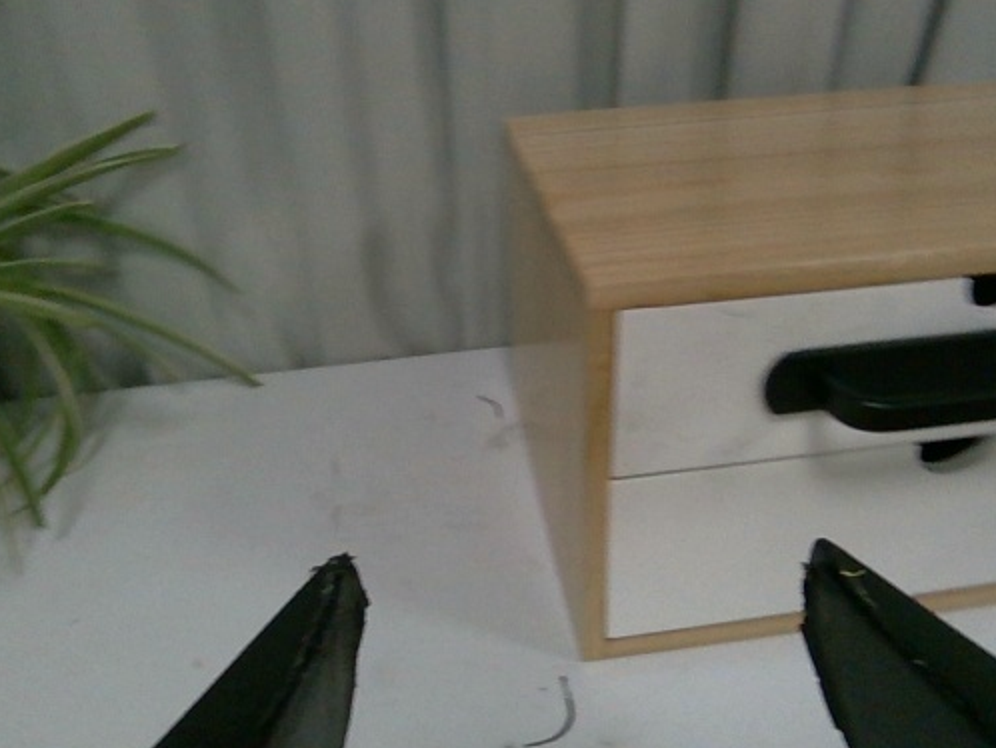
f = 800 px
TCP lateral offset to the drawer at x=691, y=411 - 0.074 m to the right
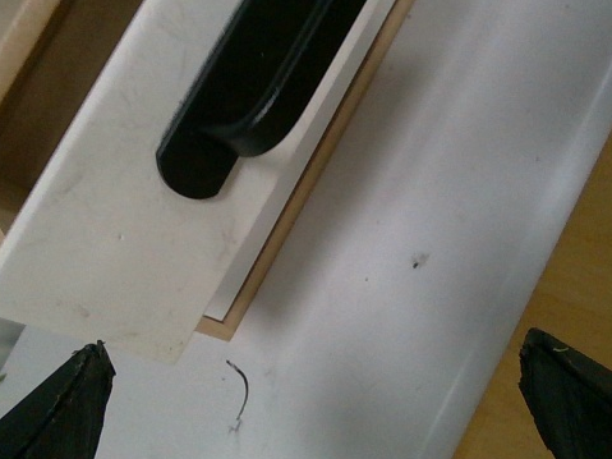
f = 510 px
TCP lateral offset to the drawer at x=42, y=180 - 0.073 m to the left
